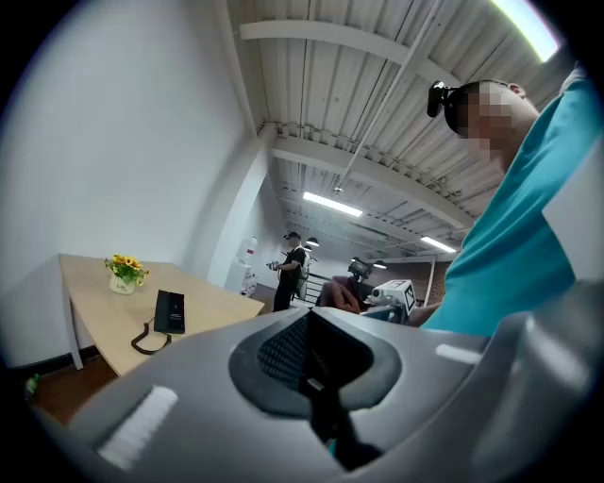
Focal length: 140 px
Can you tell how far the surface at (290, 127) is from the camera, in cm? About 185.0 centimeters.
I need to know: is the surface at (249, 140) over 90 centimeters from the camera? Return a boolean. True
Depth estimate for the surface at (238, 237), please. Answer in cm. Somewhere near 194.7 centimeters.
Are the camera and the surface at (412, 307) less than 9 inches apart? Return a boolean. False
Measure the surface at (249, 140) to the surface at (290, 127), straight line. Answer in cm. Approximately 64.9 centimeters.
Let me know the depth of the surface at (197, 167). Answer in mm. Approximately 1084 millimeters.
